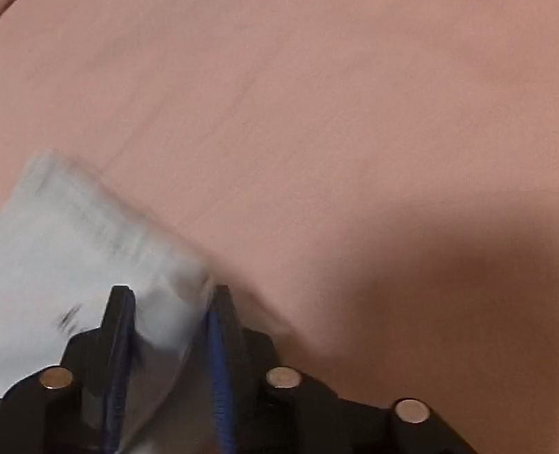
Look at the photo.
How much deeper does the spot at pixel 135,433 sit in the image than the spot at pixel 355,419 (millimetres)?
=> 38 millimeters farther.
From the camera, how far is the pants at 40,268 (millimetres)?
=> The depth is 149 millimeters.
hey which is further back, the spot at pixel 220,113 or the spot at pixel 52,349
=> The spot at pixel 220,113 sits farther back.
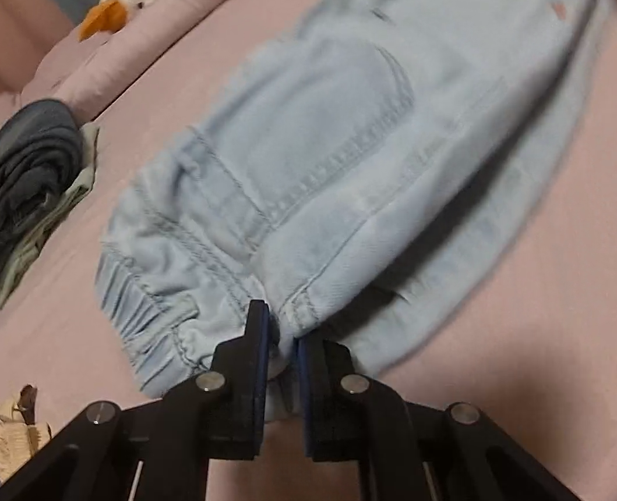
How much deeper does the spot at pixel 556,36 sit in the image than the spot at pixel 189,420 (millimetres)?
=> 72 millimeters farther.
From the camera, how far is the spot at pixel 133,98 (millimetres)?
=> The depth is 421 millimeters.
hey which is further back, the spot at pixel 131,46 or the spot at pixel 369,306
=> The spot at pixel 131,46 sits farther back.
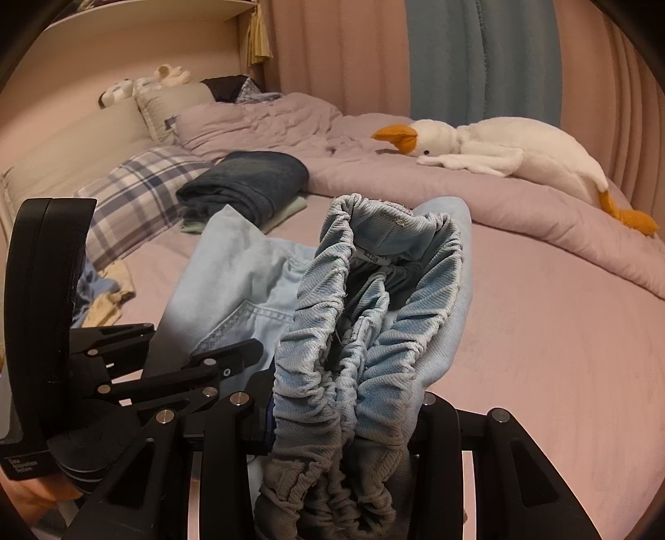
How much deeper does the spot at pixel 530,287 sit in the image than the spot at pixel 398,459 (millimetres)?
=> 226 millimeters farther.
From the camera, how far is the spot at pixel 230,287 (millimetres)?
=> The depth is 165 millimeters.
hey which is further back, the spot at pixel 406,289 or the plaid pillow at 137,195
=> The plaid pillow at 137,195 sits farther back.
